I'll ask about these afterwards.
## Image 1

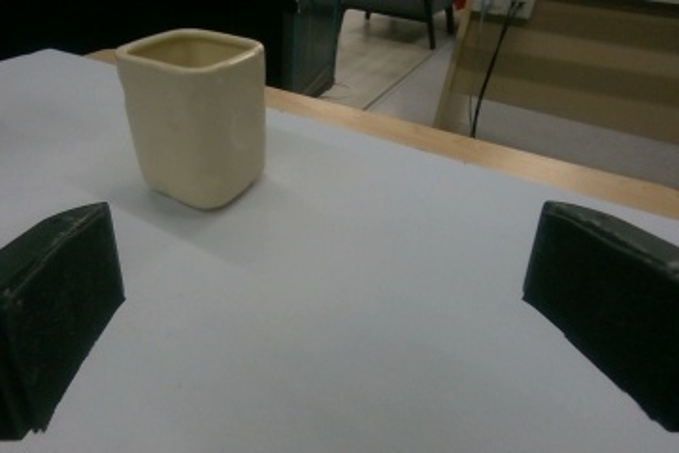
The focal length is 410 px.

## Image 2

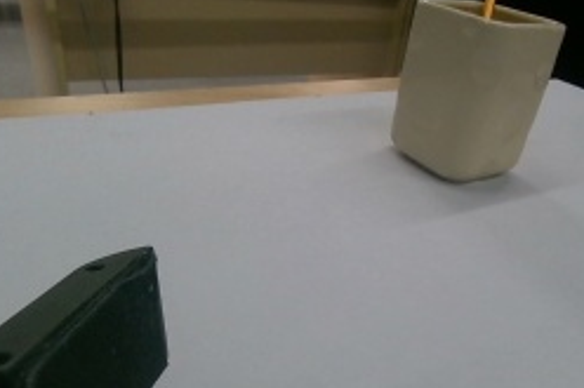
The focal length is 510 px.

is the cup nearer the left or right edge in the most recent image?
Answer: Right.
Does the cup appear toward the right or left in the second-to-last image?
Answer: Left.
